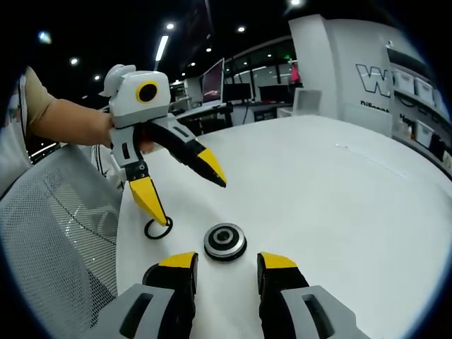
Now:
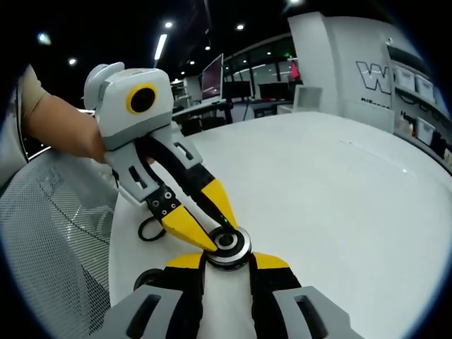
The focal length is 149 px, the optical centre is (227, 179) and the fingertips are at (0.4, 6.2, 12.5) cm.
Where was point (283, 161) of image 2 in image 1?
[280, 164]
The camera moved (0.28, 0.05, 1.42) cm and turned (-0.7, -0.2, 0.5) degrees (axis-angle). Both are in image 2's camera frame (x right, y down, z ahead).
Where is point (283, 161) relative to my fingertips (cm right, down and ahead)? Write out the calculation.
In image 1: (280, 164)
Lens distortion: small
With the camera's turn undone = (280, 164) rotated by (0.7, 0.2, -0.5) degrees = (281, 162)
Parallax in x = 281 - 283 = -2 px, too small to triangulate
Depth by eye ≈ 27.3 cm
Right of the camera ≈ 10.8 cm
Down from the camera ≈ -3.5 cm
From the fingertips = (right, down, depth) - fingertips = (10.8, -3.5, 27.3) - (0.4, 6.2, 12.5) = (10.4, -9.7, 14.8) cm
Between the fingers? no
